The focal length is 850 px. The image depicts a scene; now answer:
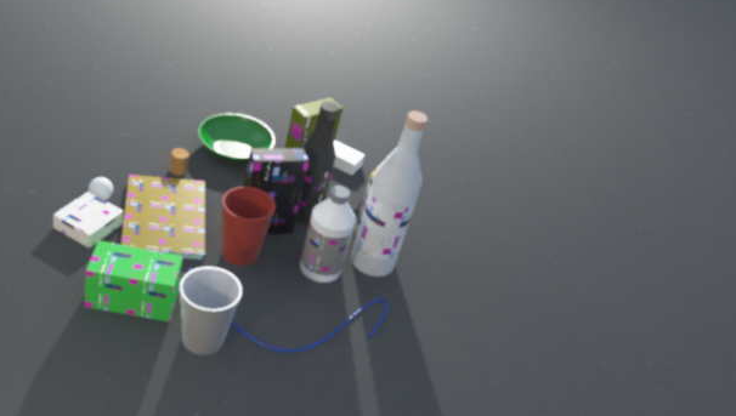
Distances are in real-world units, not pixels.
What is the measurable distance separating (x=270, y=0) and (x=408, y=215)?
1.007 metres

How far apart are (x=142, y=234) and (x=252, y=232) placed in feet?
0.616

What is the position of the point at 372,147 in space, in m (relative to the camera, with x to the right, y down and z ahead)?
(0.008, -0.125, 1.750)

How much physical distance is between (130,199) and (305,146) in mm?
311

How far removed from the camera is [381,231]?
138.7 cm

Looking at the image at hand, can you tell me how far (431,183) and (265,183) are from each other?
16.74 inches

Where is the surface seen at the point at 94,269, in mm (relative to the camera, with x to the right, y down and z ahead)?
(-391, 88, 1209)

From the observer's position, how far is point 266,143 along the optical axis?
1.644 m

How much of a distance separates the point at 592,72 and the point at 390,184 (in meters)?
1.127

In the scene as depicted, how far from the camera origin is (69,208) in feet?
4.478

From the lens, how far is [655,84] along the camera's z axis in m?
2.289

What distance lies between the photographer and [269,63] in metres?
1.920

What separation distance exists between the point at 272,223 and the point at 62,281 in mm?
356

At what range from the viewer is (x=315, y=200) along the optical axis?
1.482 m

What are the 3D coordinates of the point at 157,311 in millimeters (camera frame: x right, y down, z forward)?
(-310, 152, 1252)

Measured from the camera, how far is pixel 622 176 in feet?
6.176

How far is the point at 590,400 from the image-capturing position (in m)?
1.339

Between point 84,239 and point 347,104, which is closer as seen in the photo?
point 84,239

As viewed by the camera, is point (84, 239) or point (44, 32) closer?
point (84, 239)

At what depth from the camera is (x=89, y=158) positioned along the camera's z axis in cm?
151.8
